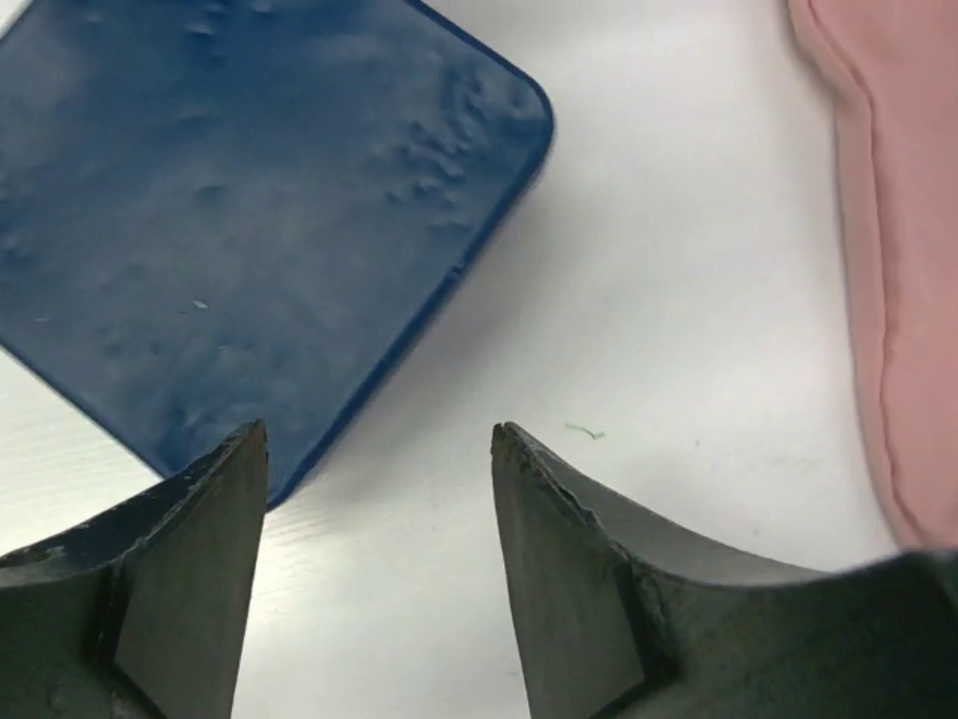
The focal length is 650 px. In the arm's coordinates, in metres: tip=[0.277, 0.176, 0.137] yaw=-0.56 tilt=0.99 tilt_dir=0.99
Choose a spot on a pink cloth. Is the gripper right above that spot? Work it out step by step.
Pink cloth: at (918, 59)
Where the gripper would land: (372, 432)
Error right in the image ≈ 0.232 m
Error up in the image ≈ 0.159 m
Image right, in the arm's axes = (cos(yaw), sin(yaw)) = (cos(-0.56), sin(-0.56)) = (0.847, -0.531)
Image up, in the arm's axes = (-sin(yaw), cos(yaw)) = (0.531, 0.847)
Move = error right × image right + error up × image up = 0.232 × (0.847, -0.531) + 0.159 × (0.531, 0.847) = (0.281, 0.011) m
New position = tip + move = (0.277, 0.176) + (0.281, 0.011) = (0.558, 0.187) m
Length of the move = √(0.281² + 0.011²) = 0.281 m
Lined up (within 0.02 m)? 0.281 ≥ 0.02, so no
